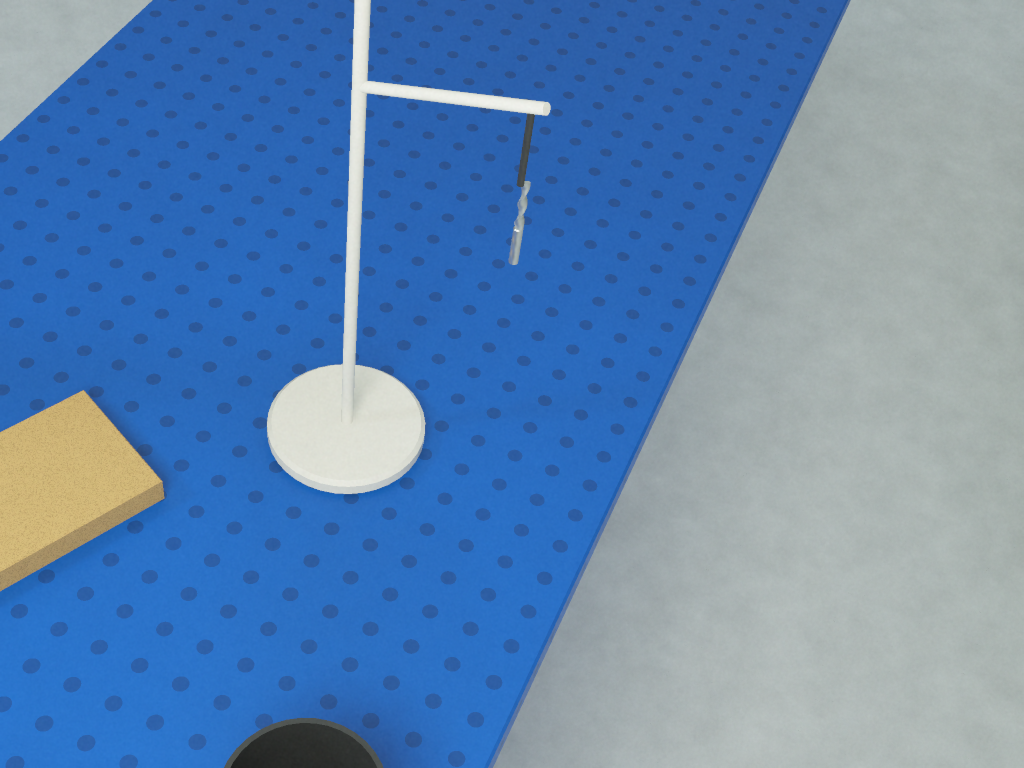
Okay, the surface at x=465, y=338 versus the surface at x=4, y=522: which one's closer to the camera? surface at x=4, y=522
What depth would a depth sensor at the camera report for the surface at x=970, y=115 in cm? 235.0
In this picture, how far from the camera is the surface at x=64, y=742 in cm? 82.2
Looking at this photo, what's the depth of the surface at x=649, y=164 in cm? 121.2
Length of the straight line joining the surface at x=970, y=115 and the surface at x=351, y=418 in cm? 168.8
